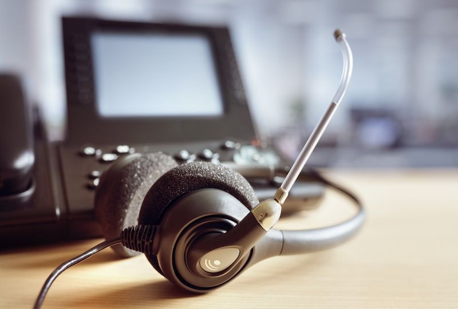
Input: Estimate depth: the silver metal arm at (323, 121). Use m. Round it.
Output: Around 0.28 m.
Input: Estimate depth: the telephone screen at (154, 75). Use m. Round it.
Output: Around 0.48 m.
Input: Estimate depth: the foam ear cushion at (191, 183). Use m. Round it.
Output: Around 0.28 m.
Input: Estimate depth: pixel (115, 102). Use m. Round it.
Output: Around 0.45 m.
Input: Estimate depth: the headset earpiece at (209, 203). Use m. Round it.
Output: Around 0.27 m.
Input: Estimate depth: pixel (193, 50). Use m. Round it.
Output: Around 0.50 m.
